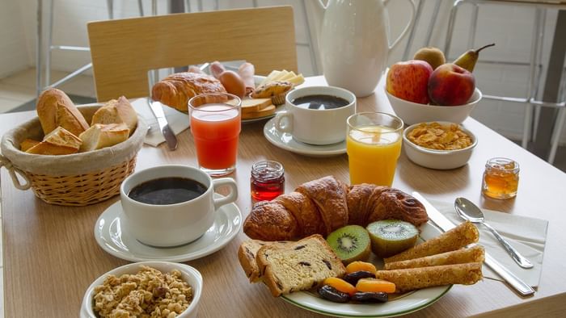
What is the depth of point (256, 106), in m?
1.251
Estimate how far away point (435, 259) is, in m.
0.734
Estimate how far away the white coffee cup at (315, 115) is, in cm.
113.1
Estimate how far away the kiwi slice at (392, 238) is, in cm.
78.9
